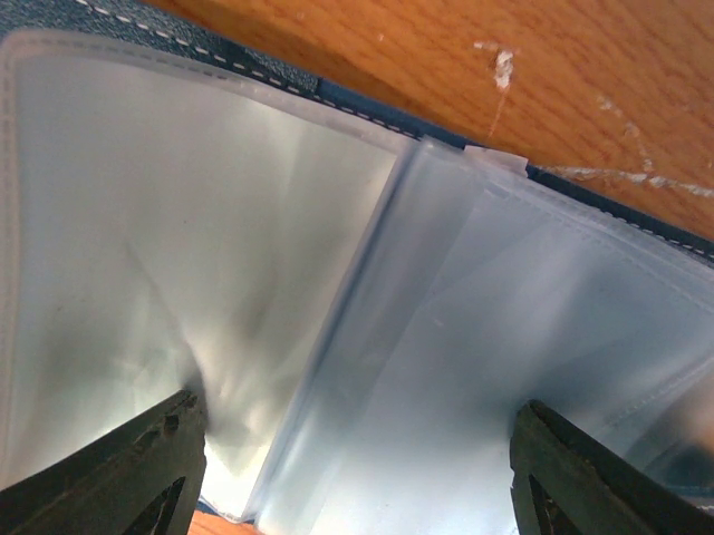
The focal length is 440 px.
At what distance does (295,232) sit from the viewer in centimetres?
8.2

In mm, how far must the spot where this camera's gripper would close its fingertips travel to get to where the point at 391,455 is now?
12

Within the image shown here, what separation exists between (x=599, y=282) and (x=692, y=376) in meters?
0.034

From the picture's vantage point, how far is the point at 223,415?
0.095 m

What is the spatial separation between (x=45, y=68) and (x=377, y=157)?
0.058 metres

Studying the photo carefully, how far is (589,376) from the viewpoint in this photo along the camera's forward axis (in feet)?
0.300

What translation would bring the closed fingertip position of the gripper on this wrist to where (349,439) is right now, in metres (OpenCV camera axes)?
(-0.003, 0.006, 0.000)

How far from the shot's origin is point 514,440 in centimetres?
9.3

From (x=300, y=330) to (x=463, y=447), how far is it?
0.045 m

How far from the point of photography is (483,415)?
0.308 feet

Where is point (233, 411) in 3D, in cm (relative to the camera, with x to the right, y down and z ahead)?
(-2.7, 3.2, 9.5)

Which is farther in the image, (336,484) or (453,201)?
(336,484)

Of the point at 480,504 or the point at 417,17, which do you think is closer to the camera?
the point at 417,17

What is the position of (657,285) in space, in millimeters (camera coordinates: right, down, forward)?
(59, 4, 85)

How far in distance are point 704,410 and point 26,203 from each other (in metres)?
0.147

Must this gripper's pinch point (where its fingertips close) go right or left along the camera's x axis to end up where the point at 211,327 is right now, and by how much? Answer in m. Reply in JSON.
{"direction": "left", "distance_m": 0.031}

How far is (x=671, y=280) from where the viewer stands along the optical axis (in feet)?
0.277

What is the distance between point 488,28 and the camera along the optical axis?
75 millimetres

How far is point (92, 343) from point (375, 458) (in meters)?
0.065

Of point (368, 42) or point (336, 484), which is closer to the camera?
point (368, 42)

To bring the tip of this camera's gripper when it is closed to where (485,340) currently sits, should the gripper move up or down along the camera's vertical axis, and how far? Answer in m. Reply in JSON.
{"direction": "up", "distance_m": 0.017}

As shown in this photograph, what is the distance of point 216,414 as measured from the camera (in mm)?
95

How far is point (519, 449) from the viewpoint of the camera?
0.089 meters

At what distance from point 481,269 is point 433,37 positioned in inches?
1.67

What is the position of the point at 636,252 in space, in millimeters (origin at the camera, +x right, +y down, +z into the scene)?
(53, -2, 82)
